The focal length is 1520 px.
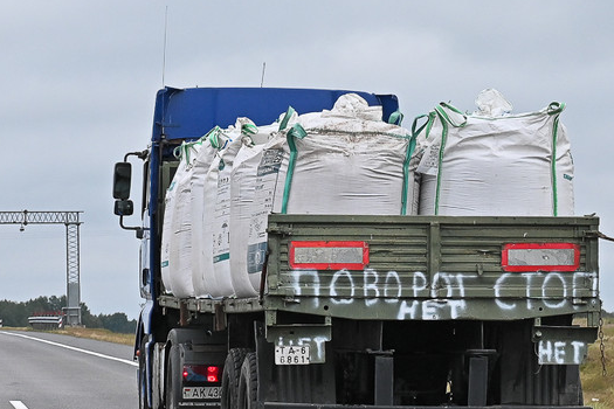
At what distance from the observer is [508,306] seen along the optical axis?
1064 cm

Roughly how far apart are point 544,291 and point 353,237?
141cm

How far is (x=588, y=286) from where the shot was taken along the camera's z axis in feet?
35.2

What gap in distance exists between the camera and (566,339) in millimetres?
10784

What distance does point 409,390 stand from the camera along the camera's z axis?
11621 mm

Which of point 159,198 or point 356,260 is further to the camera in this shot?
point 159,198

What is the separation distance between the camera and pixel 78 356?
39.0m

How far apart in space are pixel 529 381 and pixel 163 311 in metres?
5.77

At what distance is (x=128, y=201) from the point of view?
17139mm

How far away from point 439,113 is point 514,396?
2131mm

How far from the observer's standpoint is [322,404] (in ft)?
35.2

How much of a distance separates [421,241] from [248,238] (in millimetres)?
1498

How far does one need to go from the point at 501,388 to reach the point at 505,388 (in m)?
0.04

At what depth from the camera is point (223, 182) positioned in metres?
12.4

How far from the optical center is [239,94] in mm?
16255

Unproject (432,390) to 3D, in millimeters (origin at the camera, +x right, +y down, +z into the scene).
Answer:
(956, 1427, 11638)

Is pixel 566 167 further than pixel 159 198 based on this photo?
No

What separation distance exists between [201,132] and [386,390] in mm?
6012

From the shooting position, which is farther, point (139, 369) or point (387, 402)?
point (139, 369)

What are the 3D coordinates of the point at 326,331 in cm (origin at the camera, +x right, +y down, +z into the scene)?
(14, 88, 1050)

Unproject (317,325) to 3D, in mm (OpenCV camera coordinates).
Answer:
(73, 839, 10514)
